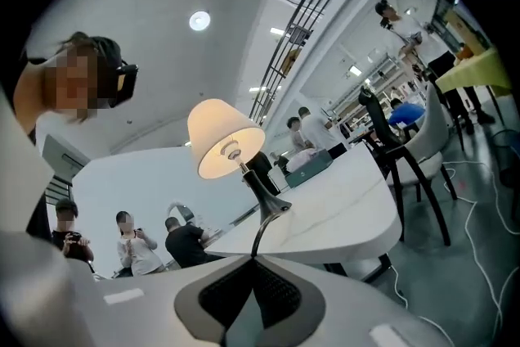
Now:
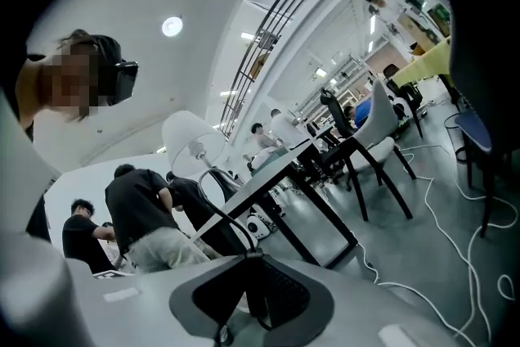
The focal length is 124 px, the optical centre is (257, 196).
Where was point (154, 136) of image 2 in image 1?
[183, 129]
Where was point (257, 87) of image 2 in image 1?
[288, 84]
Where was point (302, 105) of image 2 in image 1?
[335, 104]
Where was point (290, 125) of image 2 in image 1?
[322, 127]
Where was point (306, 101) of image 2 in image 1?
[340, 99]
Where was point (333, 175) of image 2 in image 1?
hidden
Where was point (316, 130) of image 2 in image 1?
[350, 132]
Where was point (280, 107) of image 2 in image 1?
[312, 106]
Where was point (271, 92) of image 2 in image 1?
[302, 88]
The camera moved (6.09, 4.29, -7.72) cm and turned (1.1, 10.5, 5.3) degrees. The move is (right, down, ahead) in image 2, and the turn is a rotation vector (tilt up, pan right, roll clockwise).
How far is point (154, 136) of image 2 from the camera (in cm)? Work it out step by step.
Same point in image 1: (183, 129)
Lens distortion: too large to triangulate
Depth ~ 400.2 cm
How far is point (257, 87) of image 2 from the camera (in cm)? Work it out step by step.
Same point in image 1: (288, 84)
Lens distortion: too large to triangulate
Depth ~ 262.9 cm
